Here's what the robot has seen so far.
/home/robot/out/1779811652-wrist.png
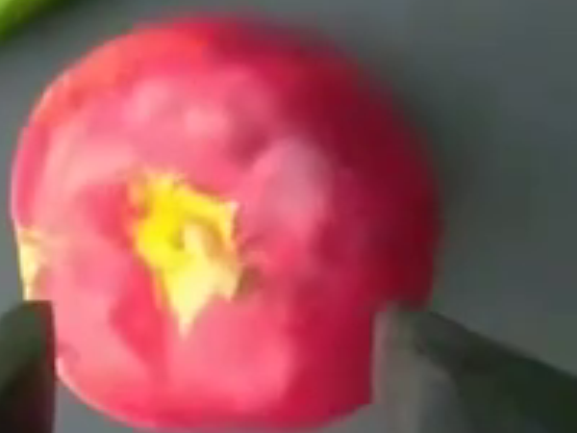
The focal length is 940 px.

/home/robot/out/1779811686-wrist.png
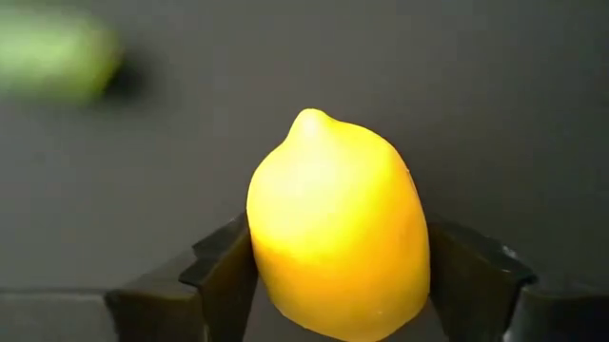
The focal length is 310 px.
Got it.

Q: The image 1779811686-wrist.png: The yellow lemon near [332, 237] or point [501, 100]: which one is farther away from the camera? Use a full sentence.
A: In terms of distance to the camera, between the yellow lemon near [332, 237] and point [501, 100] the larger belongs to point [501, 100].
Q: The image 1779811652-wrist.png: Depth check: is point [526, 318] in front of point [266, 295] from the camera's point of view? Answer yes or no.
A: no
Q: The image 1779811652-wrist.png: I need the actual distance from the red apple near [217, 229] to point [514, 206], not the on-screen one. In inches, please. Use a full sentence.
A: A string stretched from the red apple near [217, 229] to point [514, 206] would measure 3.8 inches.
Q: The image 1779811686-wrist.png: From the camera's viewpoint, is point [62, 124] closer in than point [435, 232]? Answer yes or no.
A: no
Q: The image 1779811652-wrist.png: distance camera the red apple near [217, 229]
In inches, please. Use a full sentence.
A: The red apple near [217, 229] is at a depth of 5.7 inches.
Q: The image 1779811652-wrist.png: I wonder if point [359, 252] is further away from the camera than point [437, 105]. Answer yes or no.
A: no
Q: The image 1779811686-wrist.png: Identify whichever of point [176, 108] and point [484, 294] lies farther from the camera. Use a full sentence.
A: Of point [176, 108] and point [484, 294], the one sitting further away is point [176, 108].
